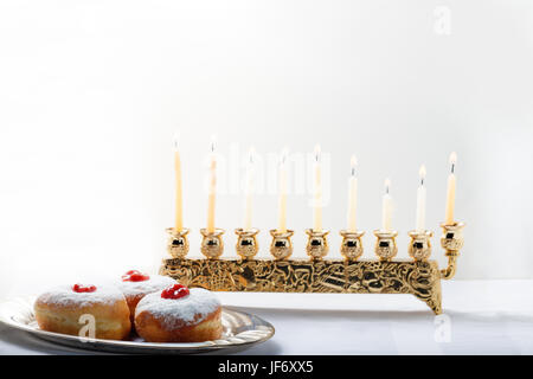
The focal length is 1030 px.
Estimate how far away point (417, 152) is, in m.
1.127
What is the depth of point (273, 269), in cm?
95.9
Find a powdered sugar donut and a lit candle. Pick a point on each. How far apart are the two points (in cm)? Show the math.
Powdered sugar donut: pixel (84, 303), depth ≈ 81.5 cm
Lit candle: pixel (178, 188), depth ≈ 96.4 cm
Difference in the image plane ≈ 11.0 cm
Depth difference = 96.4 - 81.5 = 14.9 cm
Distance = sqrt(difference in the image plane^2 + depth difference^2) = sqrt(11.0^2 + 14.9^2) = 18.5 cm
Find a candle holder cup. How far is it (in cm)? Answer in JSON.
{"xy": [451, 246], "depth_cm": 95.6}
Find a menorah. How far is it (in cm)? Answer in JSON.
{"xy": [316, 263], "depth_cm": 95.7}
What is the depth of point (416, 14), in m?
1.118
